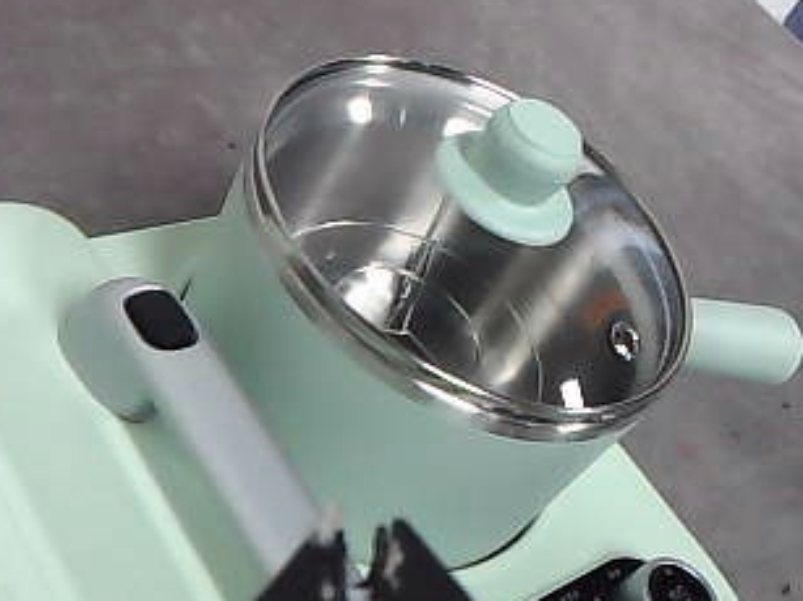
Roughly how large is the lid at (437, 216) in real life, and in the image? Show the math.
Actual size ~ 15.0 cm
Edges: (285, 92), (654, 393)
Apparent size = sqrt((654 - 285)**2 + (393 - 92)**2) = 476 px
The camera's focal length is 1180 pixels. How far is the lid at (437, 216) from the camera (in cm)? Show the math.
Distance = focal length * actual size / apparent size = 1180 * 15.0 / 476 = 37.2 cm
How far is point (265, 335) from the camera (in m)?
0.36
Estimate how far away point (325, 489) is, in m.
0.37
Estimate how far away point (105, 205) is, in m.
0.53
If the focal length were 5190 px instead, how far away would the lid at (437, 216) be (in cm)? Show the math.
Distance = focal length * actual size / apparent size = 5190 * 15.0 / 476 = 163.6 cm
